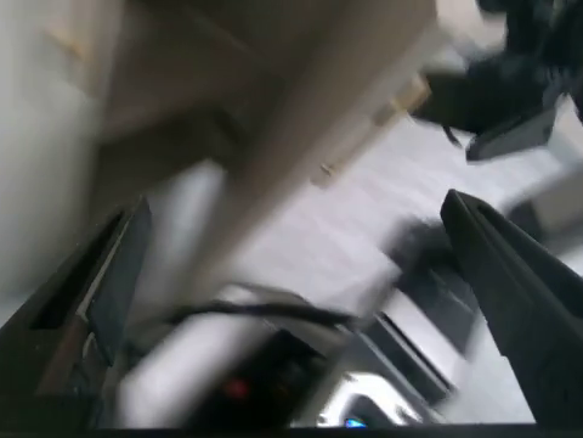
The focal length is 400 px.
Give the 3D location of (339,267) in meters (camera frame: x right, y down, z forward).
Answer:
(0.133, 0.134, 1.123)

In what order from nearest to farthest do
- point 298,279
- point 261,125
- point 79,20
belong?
1. point 79,20
2. point 261,125
3. point 298,279

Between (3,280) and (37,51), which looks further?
(3,280)

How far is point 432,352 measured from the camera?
54.1cm

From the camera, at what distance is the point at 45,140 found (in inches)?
14.87

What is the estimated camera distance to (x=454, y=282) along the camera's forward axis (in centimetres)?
60.0

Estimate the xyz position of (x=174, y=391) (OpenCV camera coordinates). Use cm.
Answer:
(-16.9, 24.7, 55.6)

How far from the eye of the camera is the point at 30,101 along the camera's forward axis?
0.32 meters

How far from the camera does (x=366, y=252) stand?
1.21 metres

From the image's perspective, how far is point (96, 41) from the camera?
0.32m

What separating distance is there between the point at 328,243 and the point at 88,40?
0.89m

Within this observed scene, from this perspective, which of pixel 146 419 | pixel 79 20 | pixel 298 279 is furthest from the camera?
pixel 298 279

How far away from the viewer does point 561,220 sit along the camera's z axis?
20.15 inches

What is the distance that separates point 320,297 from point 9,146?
81.7 cm

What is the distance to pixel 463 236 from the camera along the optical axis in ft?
0.39

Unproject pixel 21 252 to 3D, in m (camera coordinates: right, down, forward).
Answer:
(-0.390, 0.048, 0.546)

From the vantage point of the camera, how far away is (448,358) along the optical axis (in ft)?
1.80

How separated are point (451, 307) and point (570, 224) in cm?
18.4

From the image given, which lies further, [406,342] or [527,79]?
[406,342]

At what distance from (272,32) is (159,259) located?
50.2cm

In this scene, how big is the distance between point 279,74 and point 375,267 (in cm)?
71.1

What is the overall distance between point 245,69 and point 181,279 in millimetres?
452

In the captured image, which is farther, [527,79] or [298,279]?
[298,279]
